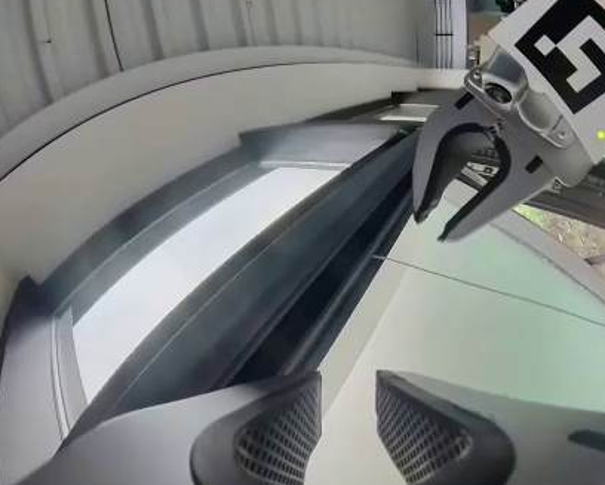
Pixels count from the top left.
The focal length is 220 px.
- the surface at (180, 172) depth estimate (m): 0.762
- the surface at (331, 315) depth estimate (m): 0.160
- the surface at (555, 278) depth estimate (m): 0.309
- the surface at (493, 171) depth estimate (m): 0.379
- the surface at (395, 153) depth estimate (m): 0.334
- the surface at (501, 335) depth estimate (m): 0.237
